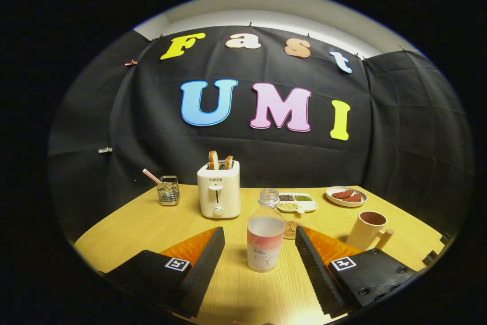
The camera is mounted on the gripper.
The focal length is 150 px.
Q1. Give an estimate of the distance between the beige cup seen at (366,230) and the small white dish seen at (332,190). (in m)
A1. 0.432m

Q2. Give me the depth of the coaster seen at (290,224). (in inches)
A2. 14.7in

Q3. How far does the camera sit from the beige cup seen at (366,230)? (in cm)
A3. 22.1cm

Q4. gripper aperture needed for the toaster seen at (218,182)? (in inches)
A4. 4.4in

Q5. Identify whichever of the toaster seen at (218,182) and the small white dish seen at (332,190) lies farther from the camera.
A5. the small white dish

